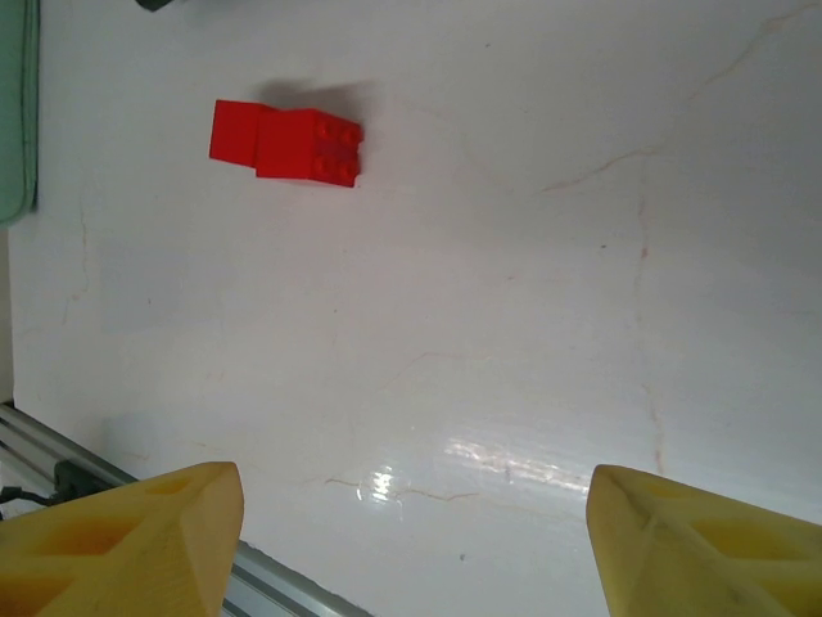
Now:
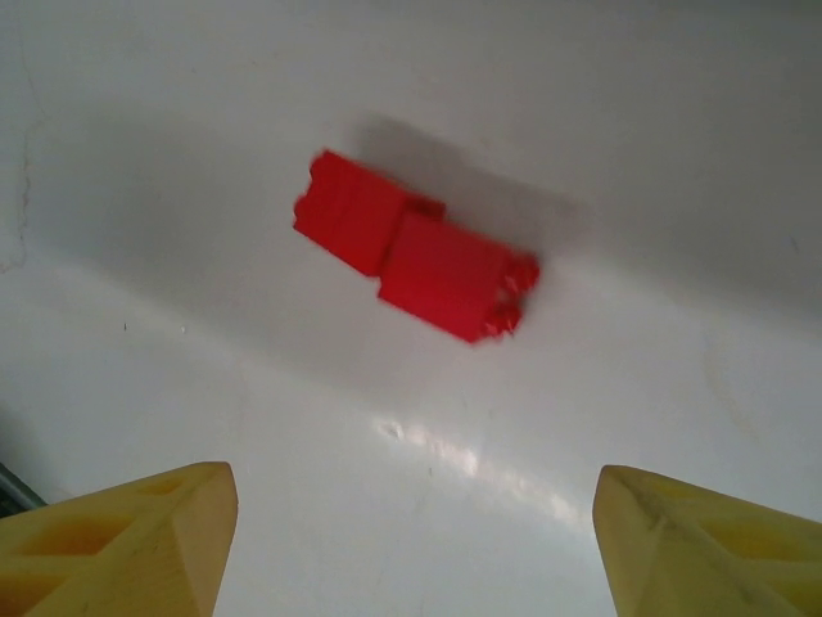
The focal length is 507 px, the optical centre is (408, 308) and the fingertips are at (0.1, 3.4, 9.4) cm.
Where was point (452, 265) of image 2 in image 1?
[288, 133]
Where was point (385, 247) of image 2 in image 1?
[254, 142]
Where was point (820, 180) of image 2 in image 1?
out of view
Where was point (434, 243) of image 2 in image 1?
[277, 125]
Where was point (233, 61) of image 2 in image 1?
[181, 86]
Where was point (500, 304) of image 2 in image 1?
[323, 148]
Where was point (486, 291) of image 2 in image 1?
[308, 139]
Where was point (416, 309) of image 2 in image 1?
[277, 173]
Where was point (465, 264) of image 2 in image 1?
[294, 128]
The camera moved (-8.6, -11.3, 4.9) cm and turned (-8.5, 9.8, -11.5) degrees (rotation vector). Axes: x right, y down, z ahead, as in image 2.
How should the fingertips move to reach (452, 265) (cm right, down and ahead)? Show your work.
Same point in image 1: (288, 133)
Lens distortion: small
Corrected for the turn = (288, 133) rotated by (8.5, -9.8, 11.5) degrees = (231, -2)
Parallax in y = -2 − 265 = -267 px
Pixels from centre = -2 − 308 = -310 px
Depth = (focal length × move down − pixels from centre × move ahead) ÷ parallax = (507 × (-11.3) − (-310) × 4.9) ÷ (-267) = (-5729.1 − (-1519)) ÷ (-267) = -4210.1 ÷ (-267) = 15.8 cm
Right of the camera = (x − centre x) × depth ÷ focal length = (452 − 408) × 15.8 ÷ 507 = 1.4 cm
Down from the camera = (y − centre y) × depth ÷ focal length = (265 − 308) × 15.8 ÷ 507 = -1.3 cm
Offset = (right, down, depth) − fingertips = (1.4, -1.3, 15.8) − (0.1, 3.4, 9.4) = (1.3, -4.7, 6.4) cm
Is that point where the fingertips would close? no
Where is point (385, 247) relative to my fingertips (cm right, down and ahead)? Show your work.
Same point in image 1: (254, 142)
Lens distortion: small
Corrected for the turn = (254, 142) rotated by (8.5, -9.8, 11.5) degrees = (189, -2)
Parallax in y = -2 − 247 = -249 px
Pixels from centre = -2 − 308 = -310 px
Depth = (focal length × move down − pixels from centre × move ahead) ÷ parallax = (507 × (-11.3) − (-310) × 4.9) ÷ (-249) = (-5729.1 − (-1519)) ÷ (-249) = -4210.1 ÷ (-249) = 16.9 cm
Right of the camera = (x − centre x) × depth ÷ focal length = (385 − 408) × 16.9 ÷ 507 = -0.8 cm
Down from the camera = (y − centre y) × depth ÷ focal length = (247 − 308) × 16.9 ÷ 507 = -2.0 cm
Offset = (right, down, depth) − fingertips = (-0.8, -2.0, 16.9) − (0.1, 3.4, 9.4) = (-0.9, -5.4, 7.5) cm
Is that point where the fingertips would close? no
